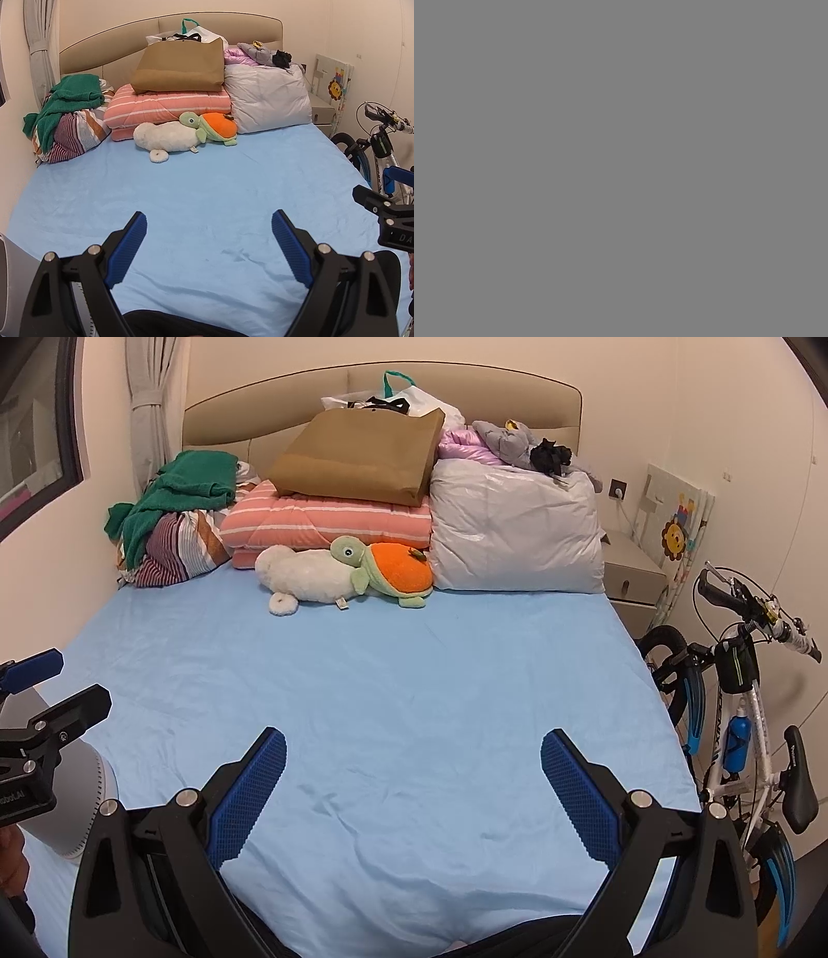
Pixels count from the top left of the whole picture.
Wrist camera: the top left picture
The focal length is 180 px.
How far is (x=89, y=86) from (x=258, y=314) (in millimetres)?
1254

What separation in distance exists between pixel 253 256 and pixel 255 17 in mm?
1367

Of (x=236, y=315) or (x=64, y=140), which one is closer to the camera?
(x=236, y=315)

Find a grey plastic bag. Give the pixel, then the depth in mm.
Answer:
(212, 35), 823 mm

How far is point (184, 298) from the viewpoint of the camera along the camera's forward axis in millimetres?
326

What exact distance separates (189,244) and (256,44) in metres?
1.006

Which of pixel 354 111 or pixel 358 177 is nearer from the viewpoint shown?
pixel 358 177

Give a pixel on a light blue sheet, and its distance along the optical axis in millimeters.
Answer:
[208, 186], 586 millimeters

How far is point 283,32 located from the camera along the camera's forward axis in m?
0.990

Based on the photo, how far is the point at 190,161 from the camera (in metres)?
0.681

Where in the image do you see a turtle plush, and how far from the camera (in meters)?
(213, 125), 0.712 meters

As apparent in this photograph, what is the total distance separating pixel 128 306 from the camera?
30.0cm

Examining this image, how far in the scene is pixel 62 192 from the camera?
0.575 metres

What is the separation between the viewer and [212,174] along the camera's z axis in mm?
624

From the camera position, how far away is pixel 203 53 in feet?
2.388

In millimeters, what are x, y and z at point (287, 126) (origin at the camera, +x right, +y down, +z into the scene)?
(431, -223, 859)

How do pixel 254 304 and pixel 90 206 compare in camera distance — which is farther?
pixel 90 206

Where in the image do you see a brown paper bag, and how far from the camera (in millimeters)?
(179, 64), 702 millimeters

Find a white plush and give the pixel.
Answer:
(167, 138)

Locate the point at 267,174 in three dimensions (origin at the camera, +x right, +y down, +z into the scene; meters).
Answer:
(0.219, 0.023, 0.611)

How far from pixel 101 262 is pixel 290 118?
3.020 feet

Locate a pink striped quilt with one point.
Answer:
(167, 108)

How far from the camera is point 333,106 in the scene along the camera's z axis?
1165 mm
